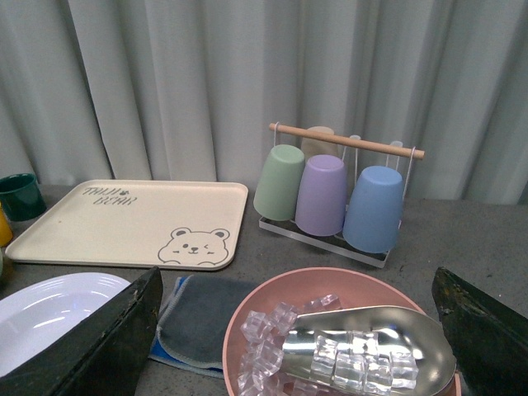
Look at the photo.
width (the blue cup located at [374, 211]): 6.9 centimetres
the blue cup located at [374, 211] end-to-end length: 12.2 centimetres
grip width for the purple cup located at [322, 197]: 7.0 centimetres
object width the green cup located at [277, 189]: 6.5 centimetres
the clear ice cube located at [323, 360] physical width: 2.0 centimetres
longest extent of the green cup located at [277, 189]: 12.4 centimetres
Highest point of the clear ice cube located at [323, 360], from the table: 8.0 centimetres
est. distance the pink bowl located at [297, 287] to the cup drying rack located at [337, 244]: 18.9 centimetres
